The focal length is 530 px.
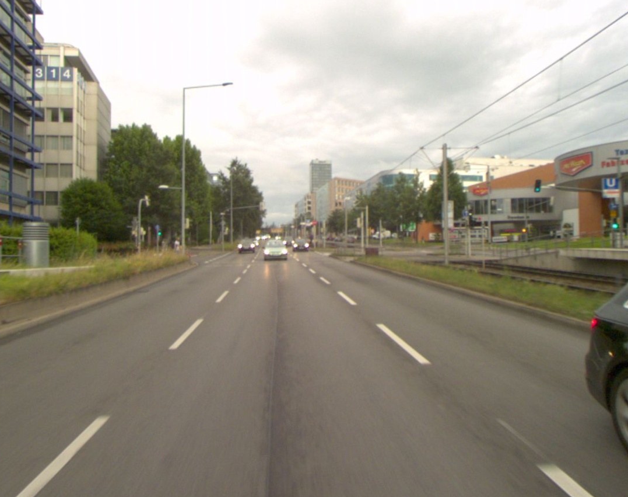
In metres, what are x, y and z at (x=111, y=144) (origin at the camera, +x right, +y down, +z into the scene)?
(-28.78, -14.38, 72.01)

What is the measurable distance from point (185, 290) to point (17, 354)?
389 inches

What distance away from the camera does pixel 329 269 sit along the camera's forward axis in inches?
1068

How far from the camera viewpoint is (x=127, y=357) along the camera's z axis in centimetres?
781

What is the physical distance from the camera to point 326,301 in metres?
14.1

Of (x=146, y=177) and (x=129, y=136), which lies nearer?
(x=146, y=177)

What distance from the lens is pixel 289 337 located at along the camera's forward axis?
29.5 ft

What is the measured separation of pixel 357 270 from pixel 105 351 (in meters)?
18.2

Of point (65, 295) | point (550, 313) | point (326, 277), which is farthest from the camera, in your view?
point (326, 277)

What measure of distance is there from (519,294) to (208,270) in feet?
62.7

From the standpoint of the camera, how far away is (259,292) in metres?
16.8

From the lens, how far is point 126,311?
42.8 ft

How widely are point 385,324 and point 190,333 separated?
3.68m

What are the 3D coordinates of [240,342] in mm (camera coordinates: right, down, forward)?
(-1282, 1556, 8733)

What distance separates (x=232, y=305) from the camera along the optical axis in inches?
536

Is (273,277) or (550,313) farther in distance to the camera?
(273,277)

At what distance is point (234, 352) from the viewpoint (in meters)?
8.02

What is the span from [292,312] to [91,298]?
629 centimetres

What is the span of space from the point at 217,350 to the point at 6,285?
607 centimetres

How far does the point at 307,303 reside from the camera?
13641 mm

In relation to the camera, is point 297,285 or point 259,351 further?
point 297,285

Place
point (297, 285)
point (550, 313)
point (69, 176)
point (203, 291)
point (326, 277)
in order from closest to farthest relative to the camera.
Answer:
point (550, 313) → point (203, 291) → point (297, 285) → point (326, 277) → point (69, 176)

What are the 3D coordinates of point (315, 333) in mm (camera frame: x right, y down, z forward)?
(-56, 1498, 9434)
